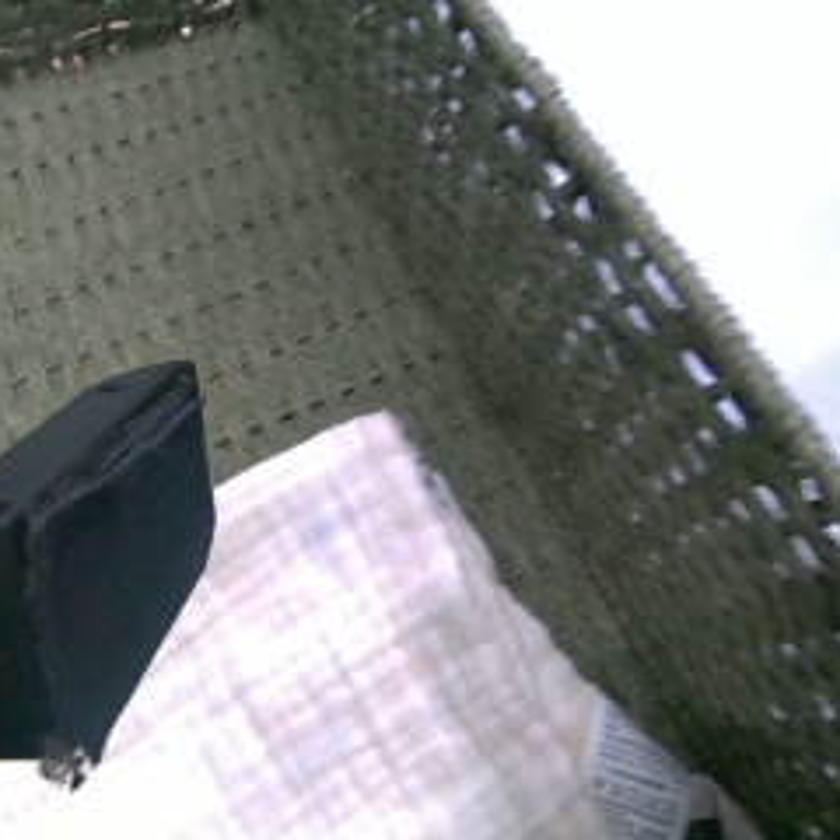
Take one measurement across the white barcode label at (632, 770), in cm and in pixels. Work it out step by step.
True size ≈ 2.6 cm
Opposite edges: (586, 770), (684, 770)
Size in the image = 684 - 586 = 98 px
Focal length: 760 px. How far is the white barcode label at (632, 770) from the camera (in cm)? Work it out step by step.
Distance = focal length * true size / size in the image = 760 * 2.6 / 98 = 20.2 cm
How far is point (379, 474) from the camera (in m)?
0.196
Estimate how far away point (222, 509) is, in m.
0.189
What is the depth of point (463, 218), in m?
0.210
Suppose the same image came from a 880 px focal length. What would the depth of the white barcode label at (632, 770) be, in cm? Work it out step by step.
Distance = focal length * true size / size in the image = 880 * 2.6 / 98 = 23.3 cm
